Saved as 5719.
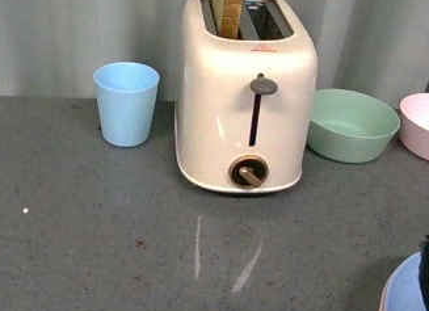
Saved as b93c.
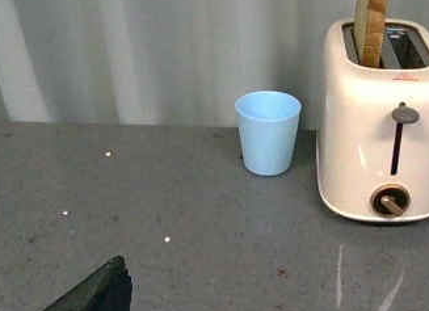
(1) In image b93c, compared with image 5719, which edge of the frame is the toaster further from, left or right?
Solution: left
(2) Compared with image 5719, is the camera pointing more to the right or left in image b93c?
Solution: left
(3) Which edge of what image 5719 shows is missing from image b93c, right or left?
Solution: right
